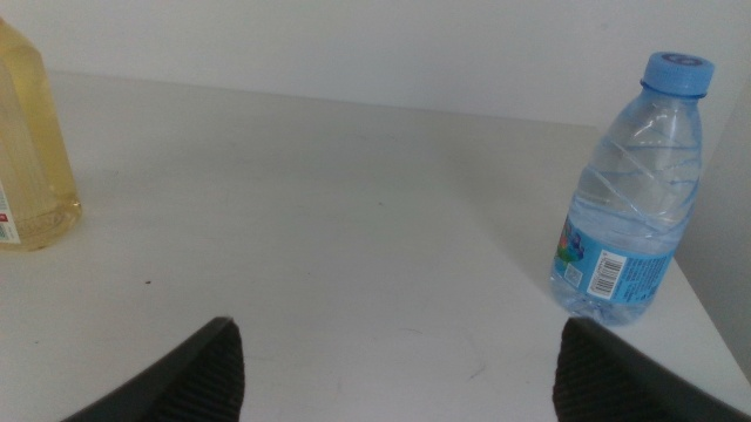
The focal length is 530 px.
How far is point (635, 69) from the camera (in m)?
0.58
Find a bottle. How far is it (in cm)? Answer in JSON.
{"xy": [631, 201], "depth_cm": 29.8}
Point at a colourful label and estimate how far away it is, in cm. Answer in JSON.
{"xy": [614, 274], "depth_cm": 31.6}
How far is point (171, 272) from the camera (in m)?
0.35
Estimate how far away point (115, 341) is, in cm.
30.1
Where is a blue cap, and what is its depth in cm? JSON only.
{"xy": [678, 72], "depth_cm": 26.7}
